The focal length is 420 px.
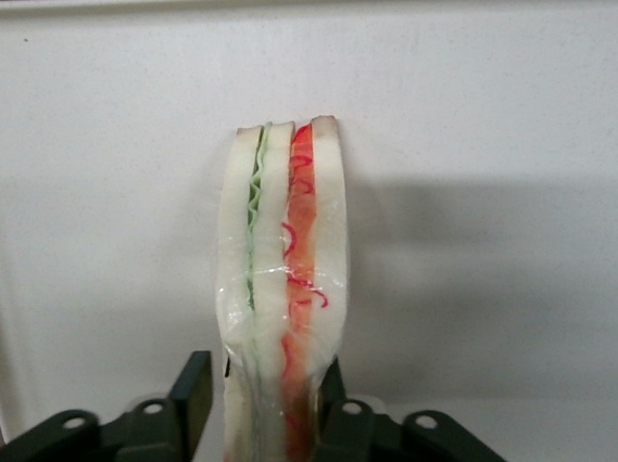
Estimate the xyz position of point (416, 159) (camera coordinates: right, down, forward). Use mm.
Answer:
(50, -33, 197)

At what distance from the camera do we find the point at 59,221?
21.7 centimetres

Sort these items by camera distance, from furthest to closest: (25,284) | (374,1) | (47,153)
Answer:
(25,284)
(47,153)
(374,1)

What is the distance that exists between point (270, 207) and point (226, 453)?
0.085 metres

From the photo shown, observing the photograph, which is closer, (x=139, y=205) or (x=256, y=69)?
(x=256, y=69)

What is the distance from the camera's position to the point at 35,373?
0.800 ft

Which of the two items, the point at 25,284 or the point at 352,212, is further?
the point at 25,284

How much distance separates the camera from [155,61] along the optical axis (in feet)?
0.632

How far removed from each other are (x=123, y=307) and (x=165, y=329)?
0.026 m

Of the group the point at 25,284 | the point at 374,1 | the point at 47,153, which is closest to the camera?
the point at 374,1

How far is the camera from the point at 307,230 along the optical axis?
149mm

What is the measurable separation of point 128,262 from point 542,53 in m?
0.220

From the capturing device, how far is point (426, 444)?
9.9 centimetres

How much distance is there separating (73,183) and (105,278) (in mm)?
52

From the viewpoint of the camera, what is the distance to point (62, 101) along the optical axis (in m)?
0.200

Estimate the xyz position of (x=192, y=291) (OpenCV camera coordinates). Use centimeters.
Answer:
(-6.2, 3.2, 22.3)

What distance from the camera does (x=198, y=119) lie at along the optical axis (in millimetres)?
198

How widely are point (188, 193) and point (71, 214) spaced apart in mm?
65

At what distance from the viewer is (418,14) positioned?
18.1 cm

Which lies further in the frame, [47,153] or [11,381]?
[11,381]

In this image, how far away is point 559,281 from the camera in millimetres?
208

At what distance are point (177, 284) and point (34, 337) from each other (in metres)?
0.097

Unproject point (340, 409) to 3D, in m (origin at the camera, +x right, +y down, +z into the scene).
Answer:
(0.009, 0.049, 0.114)
